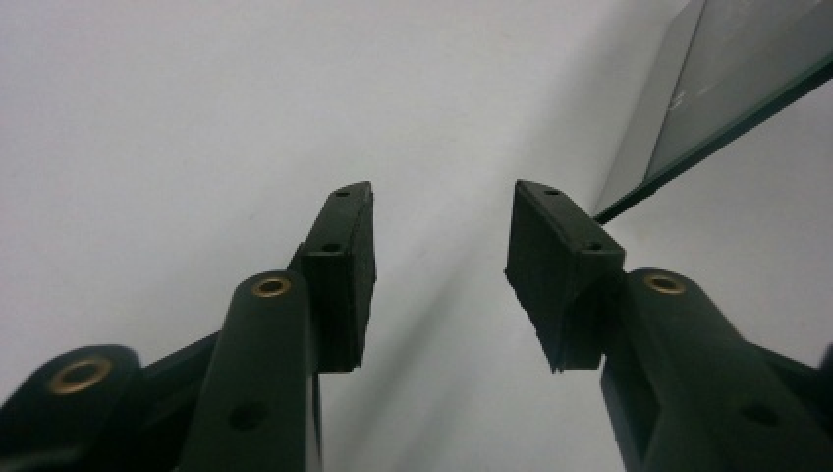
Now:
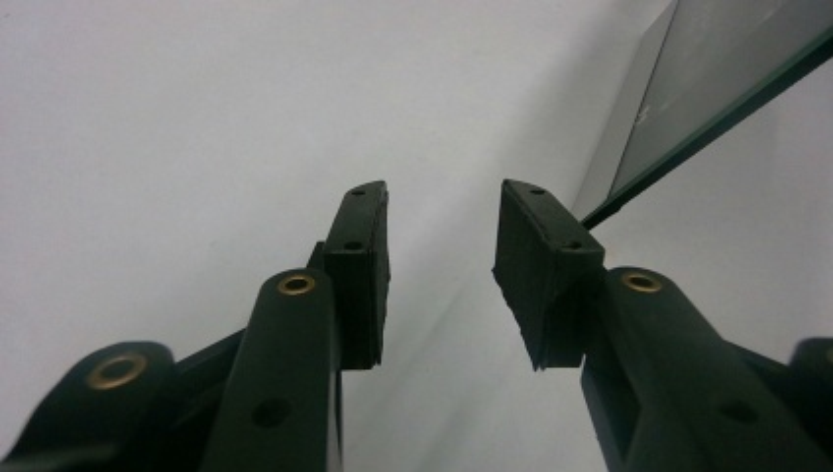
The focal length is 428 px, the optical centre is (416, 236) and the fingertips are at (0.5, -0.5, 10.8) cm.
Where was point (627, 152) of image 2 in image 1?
[662, 136]
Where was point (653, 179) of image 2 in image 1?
[689, 165]
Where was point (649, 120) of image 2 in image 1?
[684, 106]
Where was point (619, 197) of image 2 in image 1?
[654, 181]
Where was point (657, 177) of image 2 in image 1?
[692, 163]
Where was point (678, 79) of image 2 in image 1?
[715, 65]
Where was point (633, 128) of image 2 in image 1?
[667, 113]
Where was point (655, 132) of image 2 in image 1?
[691, 118]
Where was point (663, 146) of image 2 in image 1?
[699, 132]
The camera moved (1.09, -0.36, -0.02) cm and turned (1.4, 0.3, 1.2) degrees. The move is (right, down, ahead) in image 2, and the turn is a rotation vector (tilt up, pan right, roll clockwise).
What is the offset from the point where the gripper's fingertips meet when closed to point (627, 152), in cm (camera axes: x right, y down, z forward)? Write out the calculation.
Same point in image 1: (662, 136)
Lens distortion: small
Without the rotation = (662, 136) rotated by (-1.4, -0.3, -1.2) degrees = (656, 142)
Parallax in x = 656 − 627 = 29 px
Pixels from centre = 656 − 416 = 240 px
Depth = (focal length × move right − pixels from centre × move ahead) / parallax = (428 × 1.09 − 240 × (-0.02)) / 29 = (466.52 − (-4.8)) / 29 = 471.32 / 29 = 16.3 cm
Right of the camera = (x − centre x) × depth / focal length = (627 − 416) × 16.3 / 428 = 8.0 cm
Down from the camera = (y − centre y) × depth / focal length = (152 − 236) × 16.3 / 428 = -3.2 cm
Offset = (right, down, depth) − fingertips = (8.0, -3.2, 16.3) − (0.5, -0.5, 10.8) = (7.5, -2.7, 5.5) cm
Between the fingers? no
